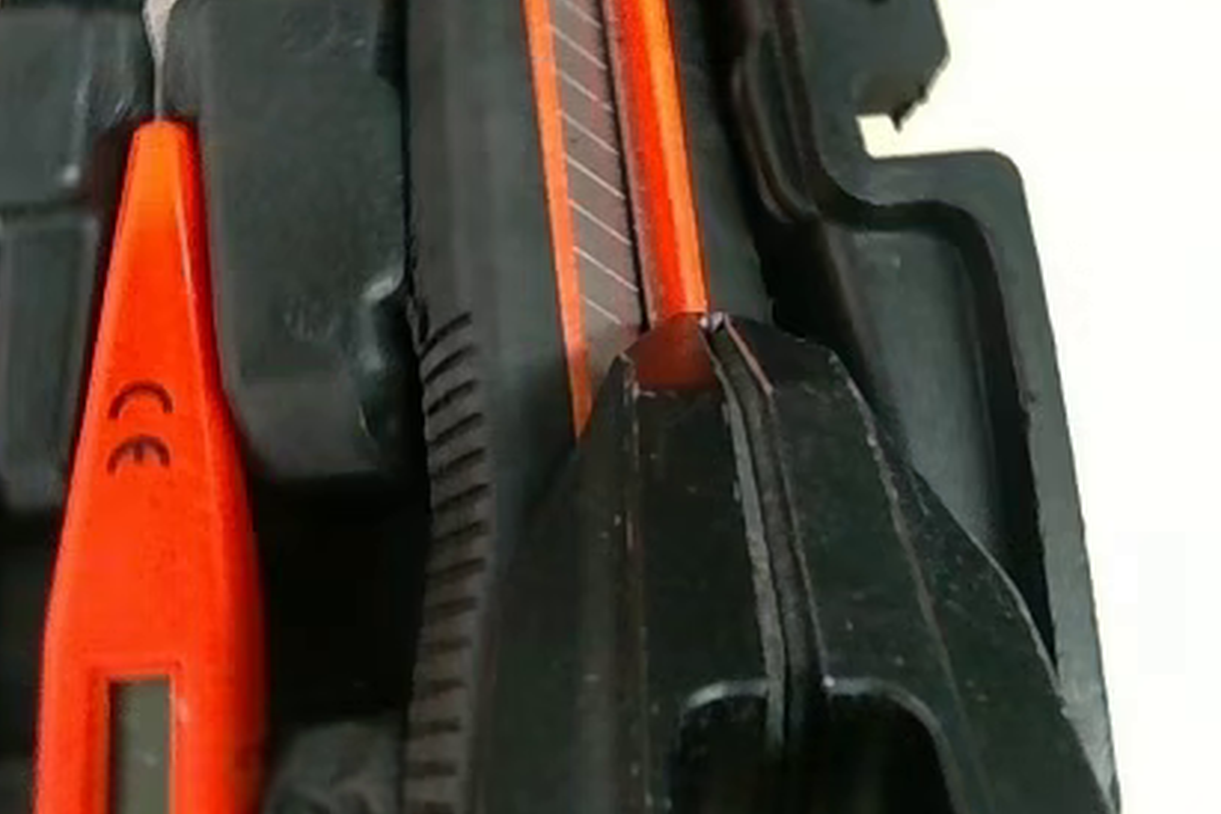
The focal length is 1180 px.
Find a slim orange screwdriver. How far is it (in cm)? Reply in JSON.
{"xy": [141, 589], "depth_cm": 9.5}
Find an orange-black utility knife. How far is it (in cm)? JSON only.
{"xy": [554, 265], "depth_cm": 9.9}
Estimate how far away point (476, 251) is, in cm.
9.8
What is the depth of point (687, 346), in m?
0.093
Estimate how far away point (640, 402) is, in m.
0.085
